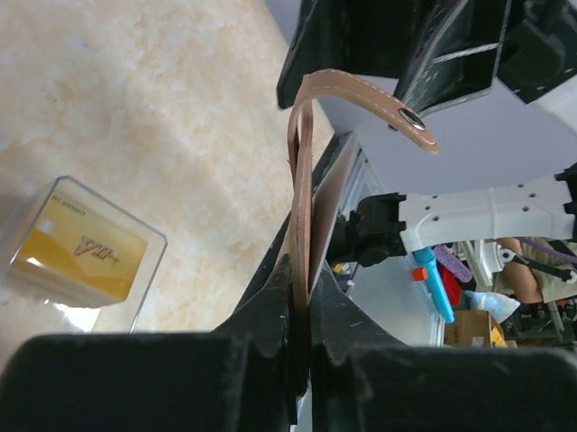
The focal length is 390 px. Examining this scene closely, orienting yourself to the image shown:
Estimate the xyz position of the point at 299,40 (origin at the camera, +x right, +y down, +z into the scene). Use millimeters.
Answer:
(6, -90, 198)

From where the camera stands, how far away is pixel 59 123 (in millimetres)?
338

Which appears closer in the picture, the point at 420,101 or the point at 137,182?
the point at 420,101

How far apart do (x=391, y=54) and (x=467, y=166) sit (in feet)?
2.055

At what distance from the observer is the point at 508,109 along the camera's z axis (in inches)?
26.85

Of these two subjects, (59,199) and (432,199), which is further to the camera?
(432,199)

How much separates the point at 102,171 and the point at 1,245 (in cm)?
10.4

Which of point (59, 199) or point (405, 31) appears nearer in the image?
point (405, 31)

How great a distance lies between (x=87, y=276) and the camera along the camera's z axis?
285 mm

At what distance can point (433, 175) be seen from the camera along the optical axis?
824mm

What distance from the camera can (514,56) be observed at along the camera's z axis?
269mm

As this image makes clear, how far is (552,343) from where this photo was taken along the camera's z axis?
15.383ft

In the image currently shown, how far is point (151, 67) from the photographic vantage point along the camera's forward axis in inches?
17.02

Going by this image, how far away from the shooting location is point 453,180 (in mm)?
811

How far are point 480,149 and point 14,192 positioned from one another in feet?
2.443

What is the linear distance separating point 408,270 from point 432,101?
31.00 inches

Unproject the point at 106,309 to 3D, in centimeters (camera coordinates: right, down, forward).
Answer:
(-15.5, 8.0, 33.7)

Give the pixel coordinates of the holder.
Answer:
(302, 181)
